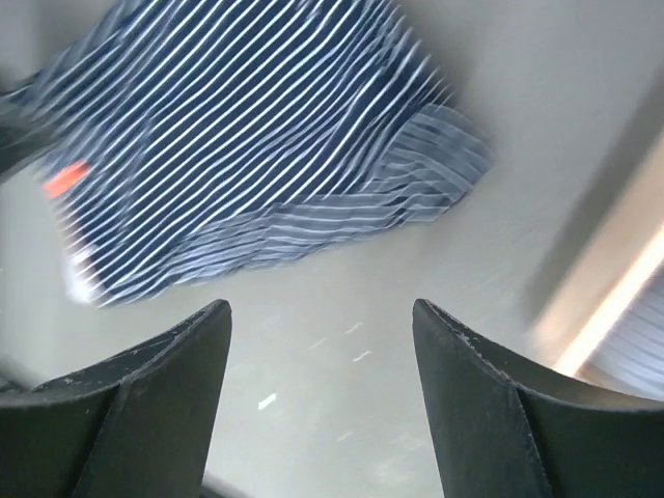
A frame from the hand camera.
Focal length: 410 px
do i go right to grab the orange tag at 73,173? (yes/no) no
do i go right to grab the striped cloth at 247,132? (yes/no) no
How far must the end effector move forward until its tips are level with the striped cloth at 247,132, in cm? 12.3 centimetres
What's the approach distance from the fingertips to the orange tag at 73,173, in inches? 5.6 inches
